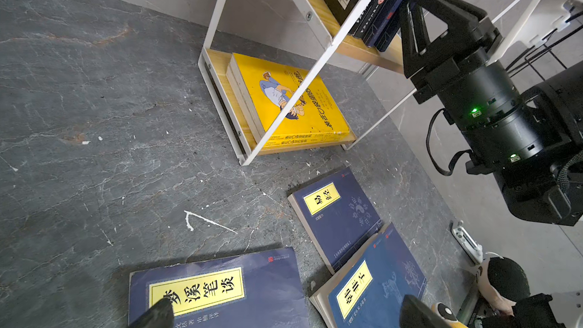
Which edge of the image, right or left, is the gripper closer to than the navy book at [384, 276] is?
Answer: left
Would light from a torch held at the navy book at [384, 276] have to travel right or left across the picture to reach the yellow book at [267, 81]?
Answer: left
